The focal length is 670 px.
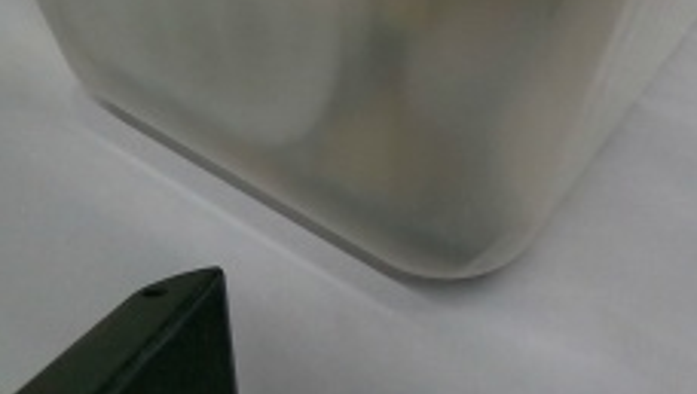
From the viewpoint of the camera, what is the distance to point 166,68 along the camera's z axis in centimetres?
15.0

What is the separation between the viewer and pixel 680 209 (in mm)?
171

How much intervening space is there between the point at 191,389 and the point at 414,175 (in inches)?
2.26

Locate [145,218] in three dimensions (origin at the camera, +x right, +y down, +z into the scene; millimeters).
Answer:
(-46, 5, 162)

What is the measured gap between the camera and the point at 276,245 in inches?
6.20

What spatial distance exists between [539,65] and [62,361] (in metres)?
0.07

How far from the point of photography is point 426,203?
0.12 m

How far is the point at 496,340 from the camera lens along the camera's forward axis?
14.1 cm

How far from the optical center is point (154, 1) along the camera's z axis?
13.6 cm

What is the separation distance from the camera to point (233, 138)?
15.2 cm

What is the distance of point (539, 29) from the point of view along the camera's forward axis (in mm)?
93

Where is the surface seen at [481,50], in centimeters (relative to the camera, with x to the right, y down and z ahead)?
(2.0, -2.1, 9.7)

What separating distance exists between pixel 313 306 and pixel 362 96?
0.173 feet

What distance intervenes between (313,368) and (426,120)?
0.188ft

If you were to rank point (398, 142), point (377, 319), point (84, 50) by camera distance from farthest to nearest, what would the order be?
point (84, 50), point (377, 319), point (398, 142)

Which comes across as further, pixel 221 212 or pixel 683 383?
pixel 221 212

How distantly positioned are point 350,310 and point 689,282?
8.4 cm

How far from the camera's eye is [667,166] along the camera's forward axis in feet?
0.60

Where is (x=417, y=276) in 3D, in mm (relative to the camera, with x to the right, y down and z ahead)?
(16, 18, 152)

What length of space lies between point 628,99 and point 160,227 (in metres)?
0.13

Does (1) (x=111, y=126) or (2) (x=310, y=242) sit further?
(1) (x=111, y=126)

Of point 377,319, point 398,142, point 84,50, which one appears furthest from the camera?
point 84,50
